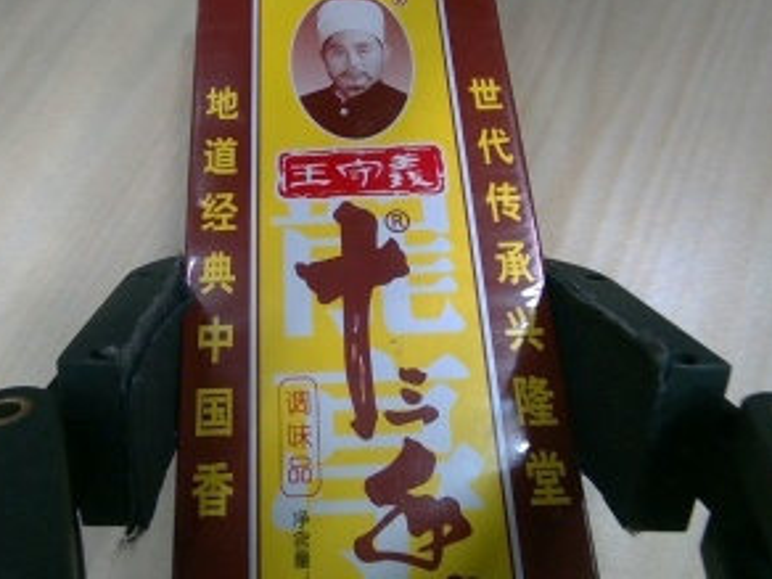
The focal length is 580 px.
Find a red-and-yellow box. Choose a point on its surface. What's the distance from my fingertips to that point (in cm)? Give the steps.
Where the fingertips would meet: at (361, 300), depth ≈ 11.4 cm
Red-and-yellow box: at (376, 448), depth ≈ 8.3 cm
Ahead = object depth − fingertip depth = 8.3 − 11.4 = -3.1 cm
Right of the fingertips ≈ 0.0 cm
Down from the fingertips ≈ 2.0 cm
Distance = √(ahead² + right² + down²) = √((-3.1)² + 0.0² + 2.0²) = 3.7 cm
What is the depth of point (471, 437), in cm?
8.3
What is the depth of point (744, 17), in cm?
13.5
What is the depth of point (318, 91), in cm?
9.3
